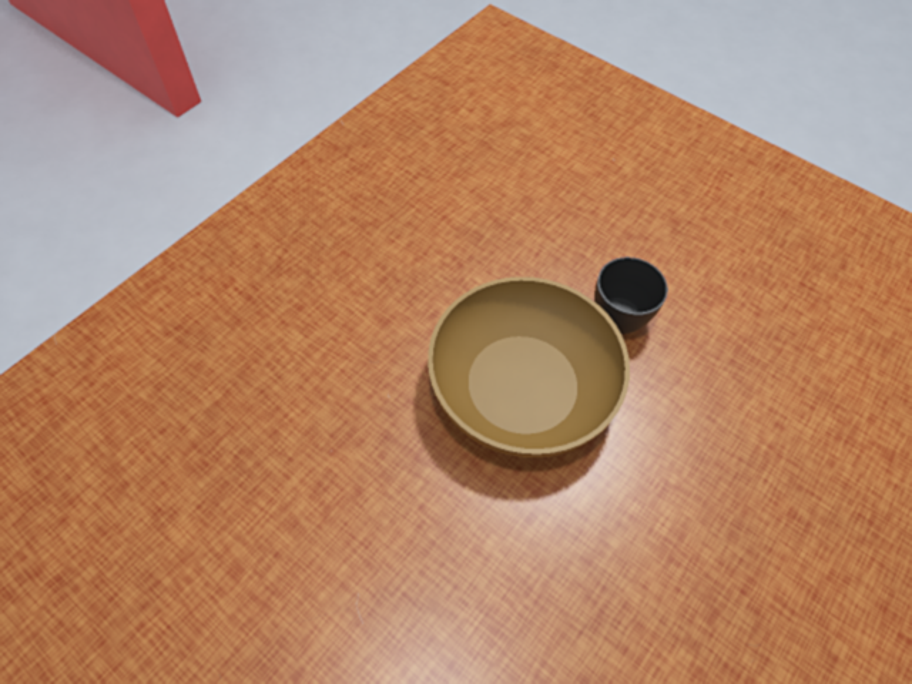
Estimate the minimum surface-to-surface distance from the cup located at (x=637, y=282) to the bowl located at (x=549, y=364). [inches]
0.2 in.
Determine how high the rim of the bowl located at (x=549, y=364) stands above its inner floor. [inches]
1.4 in.
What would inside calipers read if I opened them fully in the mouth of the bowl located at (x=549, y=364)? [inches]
4.9 in.
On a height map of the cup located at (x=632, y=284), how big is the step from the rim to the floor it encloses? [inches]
1.5 in.
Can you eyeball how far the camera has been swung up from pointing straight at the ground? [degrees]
31°.
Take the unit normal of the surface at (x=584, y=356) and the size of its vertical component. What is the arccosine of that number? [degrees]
40°.
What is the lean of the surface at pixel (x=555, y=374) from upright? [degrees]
90°.
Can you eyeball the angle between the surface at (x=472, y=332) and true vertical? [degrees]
47°.
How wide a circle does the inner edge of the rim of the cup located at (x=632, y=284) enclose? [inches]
1.8 in.
